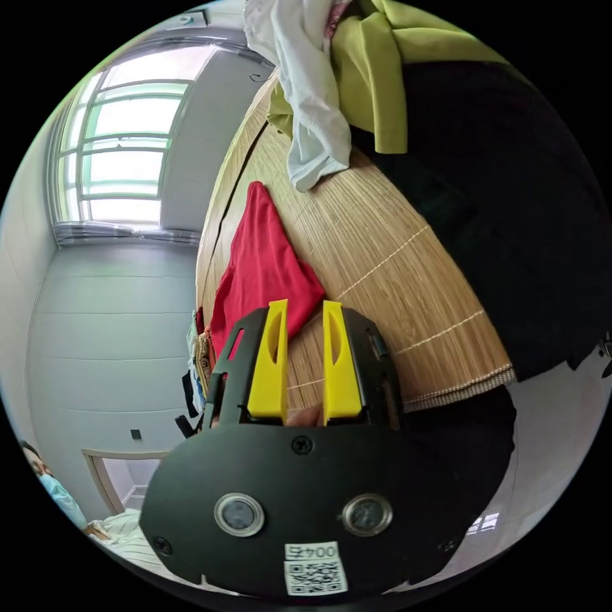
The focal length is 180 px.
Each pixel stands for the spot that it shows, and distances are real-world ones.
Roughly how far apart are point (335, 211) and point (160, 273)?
2.951 metres

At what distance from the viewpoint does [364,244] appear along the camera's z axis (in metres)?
0.157

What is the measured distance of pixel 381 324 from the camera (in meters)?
0.143

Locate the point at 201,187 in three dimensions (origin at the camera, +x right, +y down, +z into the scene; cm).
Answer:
(-144.0, -166.7, 182.8)

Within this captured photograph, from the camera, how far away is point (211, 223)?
1057 mm

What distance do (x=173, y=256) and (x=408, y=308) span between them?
3248 mm

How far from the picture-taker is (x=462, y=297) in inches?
3.58

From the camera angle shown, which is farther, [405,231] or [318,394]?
[318,394]

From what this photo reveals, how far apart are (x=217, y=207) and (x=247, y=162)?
574mm

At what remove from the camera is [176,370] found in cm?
170.0

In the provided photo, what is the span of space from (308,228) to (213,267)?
31.18 inches

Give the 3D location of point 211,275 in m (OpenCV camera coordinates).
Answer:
(-0.525, -0.189, 0.887)

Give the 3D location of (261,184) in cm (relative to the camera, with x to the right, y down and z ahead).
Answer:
(-10.6, -29.3, 34.6)

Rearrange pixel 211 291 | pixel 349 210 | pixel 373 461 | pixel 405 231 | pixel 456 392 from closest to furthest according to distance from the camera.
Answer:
pixel 373 461 → pixel 456 392 → pixel 405 231 → pixel 349 210 → pixel 211 291

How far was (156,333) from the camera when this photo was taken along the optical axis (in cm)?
173.9

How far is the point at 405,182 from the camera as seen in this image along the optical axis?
11.3 cm

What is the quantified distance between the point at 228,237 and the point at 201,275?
909 millimetres

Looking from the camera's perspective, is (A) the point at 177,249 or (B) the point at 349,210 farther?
(A) the point at 177,249

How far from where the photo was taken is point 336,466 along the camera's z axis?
3.9 centimetres

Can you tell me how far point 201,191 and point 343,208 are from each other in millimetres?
2738

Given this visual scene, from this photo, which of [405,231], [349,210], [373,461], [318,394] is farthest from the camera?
[318,394]

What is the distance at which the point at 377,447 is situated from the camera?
1.68 inches

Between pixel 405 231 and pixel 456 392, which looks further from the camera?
pixel 405 231
